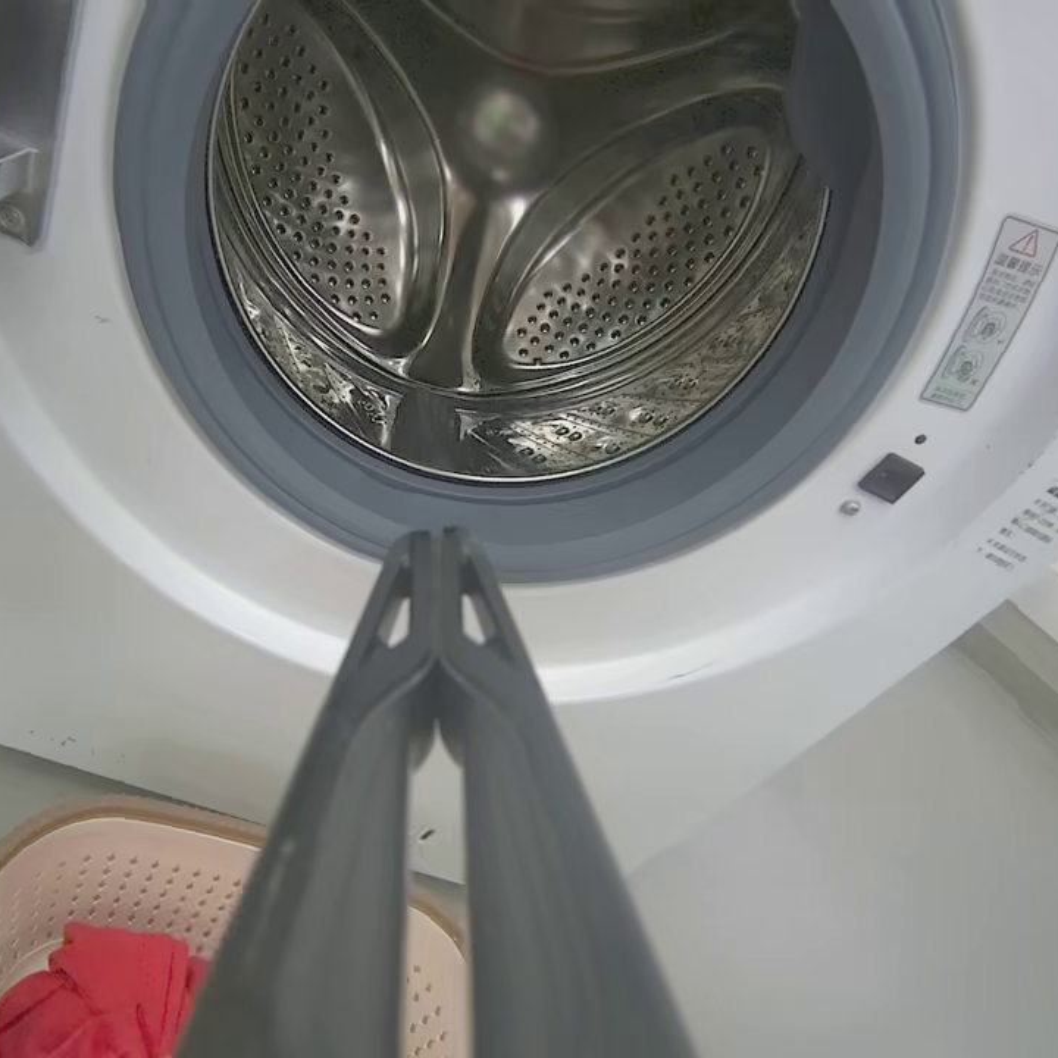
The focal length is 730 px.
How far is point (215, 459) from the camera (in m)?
0.37
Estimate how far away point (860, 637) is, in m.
0.39
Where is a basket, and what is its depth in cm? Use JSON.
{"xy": [118, 861], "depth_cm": 42.2}
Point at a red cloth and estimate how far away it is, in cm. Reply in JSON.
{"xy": [97, 1008], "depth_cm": 39.3}
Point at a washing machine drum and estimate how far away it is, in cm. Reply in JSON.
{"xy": [516, 222], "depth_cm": 65.3}
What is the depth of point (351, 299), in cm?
71.2
